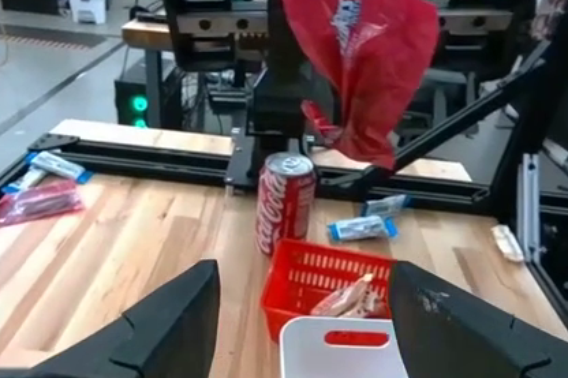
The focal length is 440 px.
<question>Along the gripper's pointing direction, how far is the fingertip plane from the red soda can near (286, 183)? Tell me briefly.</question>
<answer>The red soda can near (286, 183) is 37.5 centimeters ahead.</answer>
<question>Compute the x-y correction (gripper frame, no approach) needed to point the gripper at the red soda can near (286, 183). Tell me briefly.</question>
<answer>Shift 0.7 centimeters right and 8.7 centimeters down.</answer>
